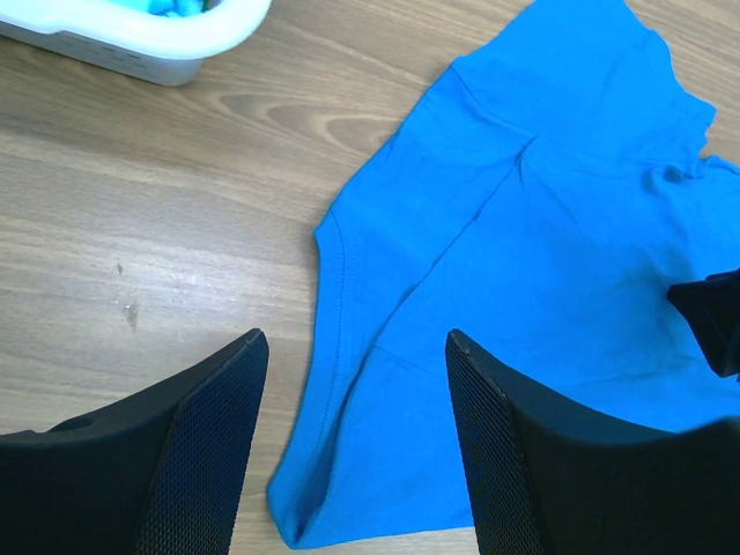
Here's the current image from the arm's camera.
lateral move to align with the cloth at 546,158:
right 13.1 centimetres
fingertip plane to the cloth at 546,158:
19.4 centimetres
